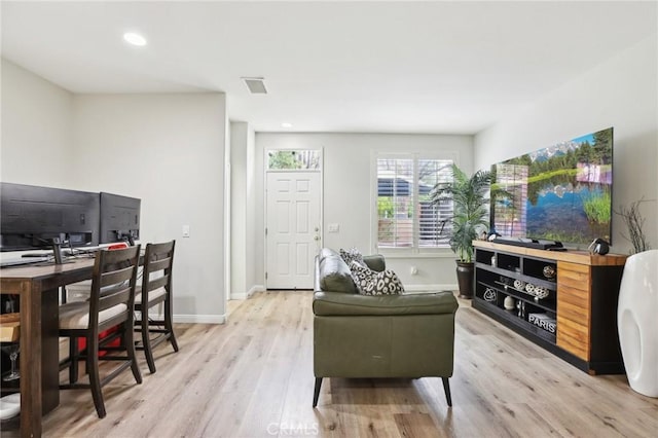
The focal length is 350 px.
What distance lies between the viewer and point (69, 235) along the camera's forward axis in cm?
224

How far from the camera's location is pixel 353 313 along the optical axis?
6.94ft

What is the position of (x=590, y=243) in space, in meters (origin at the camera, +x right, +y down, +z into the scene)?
(2.27, 0.21, 3.00)

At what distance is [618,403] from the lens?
7.22 feet

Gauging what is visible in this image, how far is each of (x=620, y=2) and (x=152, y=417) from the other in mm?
3885

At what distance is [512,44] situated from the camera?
9.05 ft

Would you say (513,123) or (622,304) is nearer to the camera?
(622,304)

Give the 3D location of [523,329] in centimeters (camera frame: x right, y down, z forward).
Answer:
(193, 110, 343)

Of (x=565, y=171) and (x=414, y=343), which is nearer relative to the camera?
(x=414, y=343)

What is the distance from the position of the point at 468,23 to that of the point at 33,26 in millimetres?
3179

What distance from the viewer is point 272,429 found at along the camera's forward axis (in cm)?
192

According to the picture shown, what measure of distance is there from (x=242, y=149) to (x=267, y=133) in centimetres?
73

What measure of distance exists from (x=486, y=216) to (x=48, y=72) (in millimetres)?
5719

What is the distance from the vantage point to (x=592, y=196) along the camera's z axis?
116 inches

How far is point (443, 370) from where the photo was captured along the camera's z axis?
2.13 m

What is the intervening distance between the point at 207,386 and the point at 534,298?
308cm

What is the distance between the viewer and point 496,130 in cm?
500

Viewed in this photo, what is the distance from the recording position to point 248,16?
2.42m

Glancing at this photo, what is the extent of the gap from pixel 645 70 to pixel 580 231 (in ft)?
4.45

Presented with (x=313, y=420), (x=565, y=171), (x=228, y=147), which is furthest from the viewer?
(x=228, y=147)

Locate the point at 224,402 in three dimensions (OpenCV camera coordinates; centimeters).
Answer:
(-67, 117, 221)

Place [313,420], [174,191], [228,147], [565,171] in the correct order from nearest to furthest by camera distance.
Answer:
[313,420]
[565,171]
[174,191]
[228,147]

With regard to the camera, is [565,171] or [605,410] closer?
[605,410]
